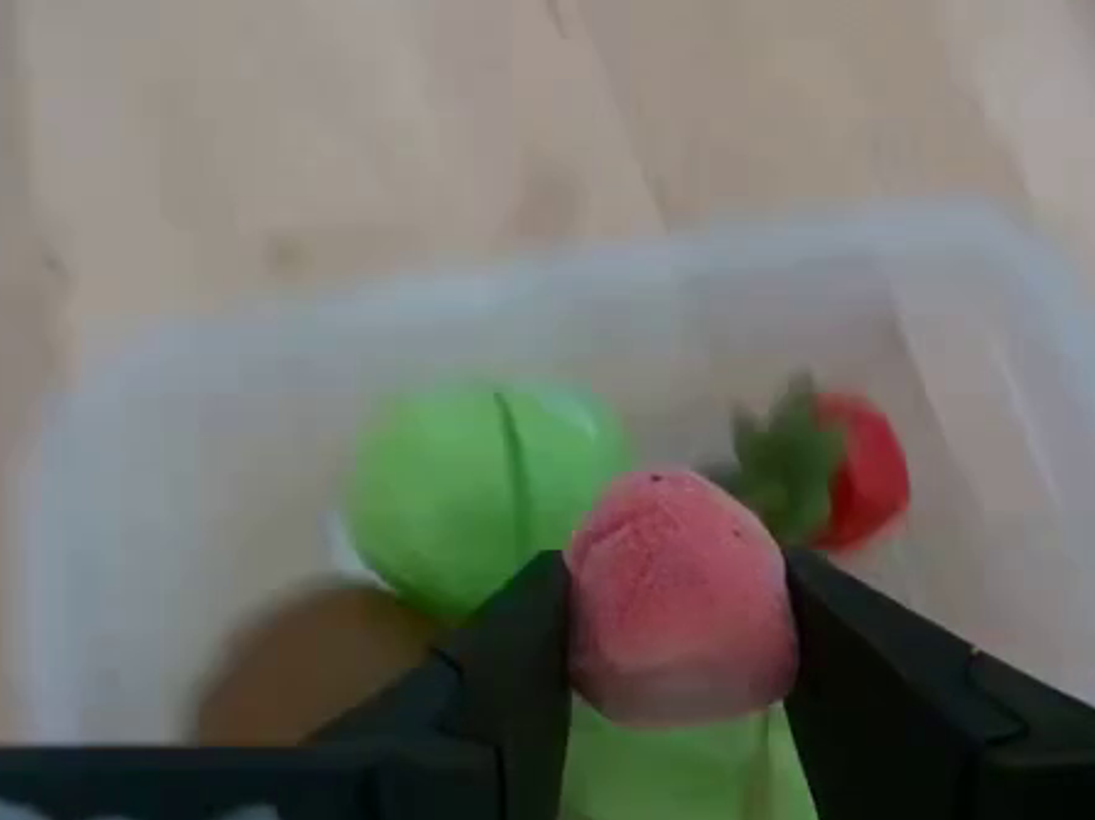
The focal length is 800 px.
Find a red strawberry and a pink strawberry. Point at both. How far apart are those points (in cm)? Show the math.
Red strawberry: pixel (860, 467), depth ≈ 15.3 cm
Pink strawberry: pixel (678, 597), depth ≈ 9.1 cm
Gap across the image ≈ 4.4 cm
Depth gap = 15.3 - 9.1 = 6.2 cm
Straight-line distance = sqrt(gap across the image^2 + depth gap^2) = sqrt(4.4^2 + 6.2^2) = 7.6 cm
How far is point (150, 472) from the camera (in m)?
0.175
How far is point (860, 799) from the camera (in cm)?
7.6
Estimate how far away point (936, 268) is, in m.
0.201
